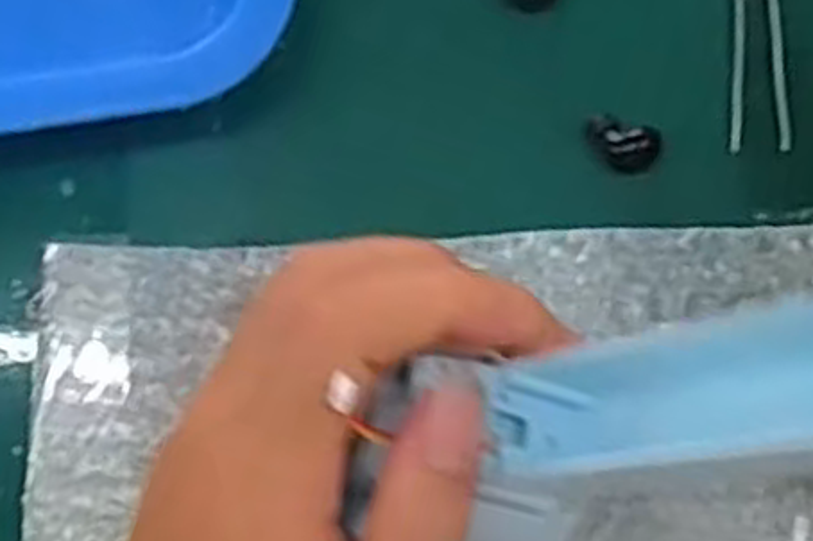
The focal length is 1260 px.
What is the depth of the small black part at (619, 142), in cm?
35.0
